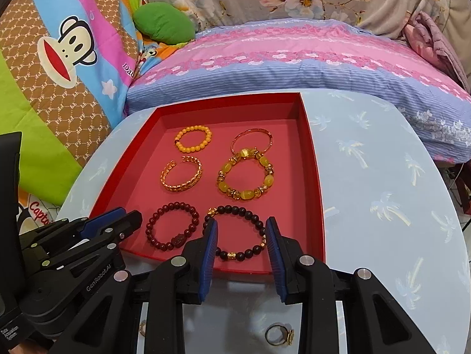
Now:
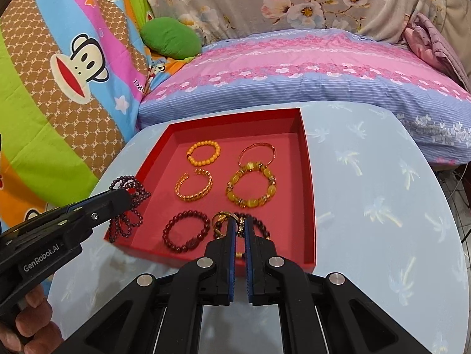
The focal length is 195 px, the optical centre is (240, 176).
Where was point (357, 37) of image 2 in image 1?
[355, 29]
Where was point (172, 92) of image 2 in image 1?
[162, 76]
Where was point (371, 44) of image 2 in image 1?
[370, 38]
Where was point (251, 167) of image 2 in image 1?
[246, 154]
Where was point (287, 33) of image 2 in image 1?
[284, 21]
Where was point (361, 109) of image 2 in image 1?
[363, 99]
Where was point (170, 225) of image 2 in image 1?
[154, 219]
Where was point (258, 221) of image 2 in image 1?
[254, 215]
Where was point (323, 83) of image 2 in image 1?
[323, 70]
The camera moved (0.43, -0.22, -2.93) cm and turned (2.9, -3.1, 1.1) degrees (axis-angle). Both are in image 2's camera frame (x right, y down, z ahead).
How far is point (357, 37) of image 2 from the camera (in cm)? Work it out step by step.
Match in image 1: (355, 29)
Lens distortion: too large to triangulate
Estimated depth ≈ 73.1 cm
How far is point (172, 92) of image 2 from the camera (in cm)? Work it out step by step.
Match in image 1: (162, 76)
Lens distortion: too large to triangulate
Estimated depth ≈ 53.3 cm
